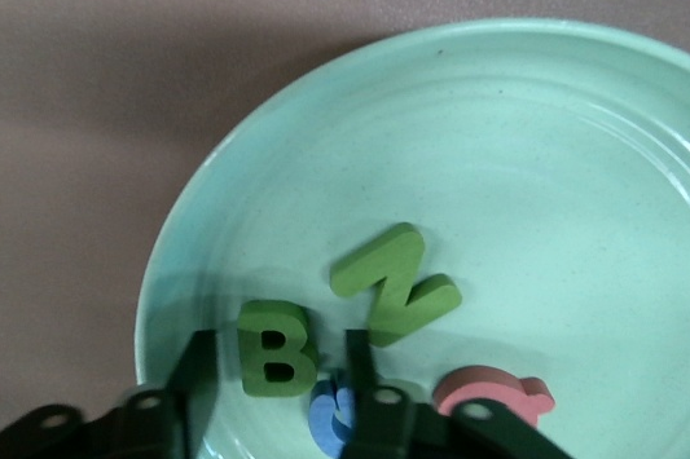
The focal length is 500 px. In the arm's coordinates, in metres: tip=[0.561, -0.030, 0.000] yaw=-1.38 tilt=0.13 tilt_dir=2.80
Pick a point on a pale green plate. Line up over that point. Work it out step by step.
Pale green plate: pixel (549, 151)
Where the gripper would land: (279, 356)
Offset right in the image ≈ 0.077 m
Offset up in the image ≈ 0.069 m
Image right, in the arm's axes = (cos(yaw), sin(yaw)) = (cos(-1.38), sin(-1.38)) = (0.190, -0.982)
Image up, in the arm's axes = (-sin(yaw), cos(yaw)) = (0.982, 0.190)
Move = offset right × image right + offset up × image up = 0.077 × (0.190, -0.982) + 0.069 × (0.982, 0.190) = (0.082, -0.063) m
Goal = tip + move = (0.561, -0.030) + (0.082, -0.063) = (0.643, -0.093) m
Distance to move = √(0.082² + (-0.063)²) = 0.103 m
Lined up already (within 0.02 m)? 0.103 ≥ 0.02, so no
